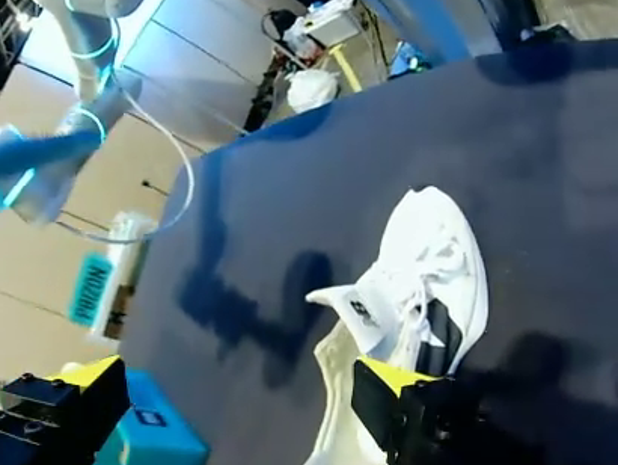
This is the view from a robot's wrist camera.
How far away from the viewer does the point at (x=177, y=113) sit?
2046 millimeters

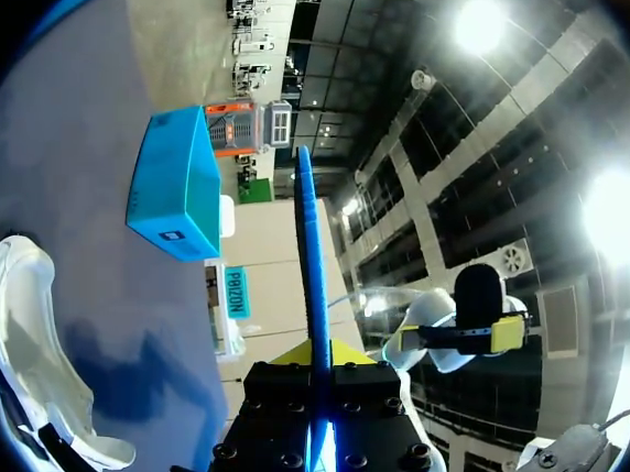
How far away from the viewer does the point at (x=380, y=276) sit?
8198 millimeters

